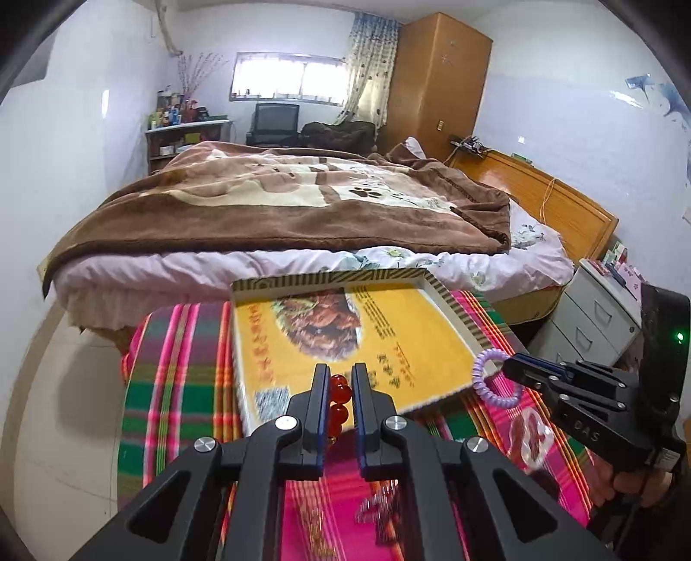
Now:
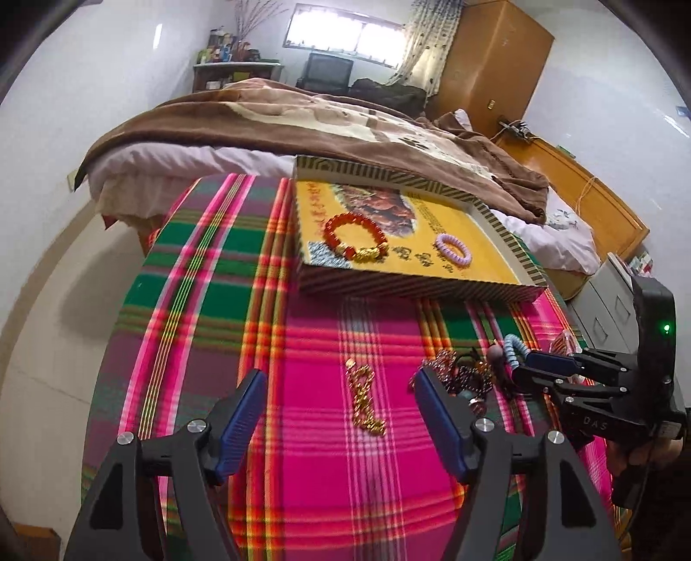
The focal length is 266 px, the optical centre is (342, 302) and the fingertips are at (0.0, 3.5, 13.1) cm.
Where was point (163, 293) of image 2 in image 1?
[146, 462]
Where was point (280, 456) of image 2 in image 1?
out of view
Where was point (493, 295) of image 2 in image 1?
[443, 401]
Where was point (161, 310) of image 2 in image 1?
[149, 477]
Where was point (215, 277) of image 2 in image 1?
[182, 443]
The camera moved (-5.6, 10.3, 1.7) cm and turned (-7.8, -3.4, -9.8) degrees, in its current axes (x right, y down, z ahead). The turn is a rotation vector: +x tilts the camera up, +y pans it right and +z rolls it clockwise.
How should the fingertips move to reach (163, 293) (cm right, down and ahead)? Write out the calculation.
Same point in image 1: (146, 462)
Lens distortion: too large to triangulate
Depth by eye ~ 17.8 cm
Right of the camera ~ -14.3 cm
Down from the camera ~ -0.7 cm
From the fingertips = (right, down, depth) - fingertips = (-14.3, -0.7, 17.8) - (0.0, 3.5, 13.1) = (-14.3, -4.2, 4.7) cm
Between the fingers? no
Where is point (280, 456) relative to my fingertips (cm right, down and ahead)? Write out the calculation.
Same point in image 1: out of view, so can't triangulate
Depth by eye ~ 13.2 cm
Right of the camera ~ -3.6 cm
Down from the camera ~ 8.9 cm
From the fingertips = (right, down, depth) - fingertips = (-3.6, 8.9, 13.2) - (0.0, 3.5, 13.1) = (-3.6, 5.4, 0.1) cm
Between the fingers? no
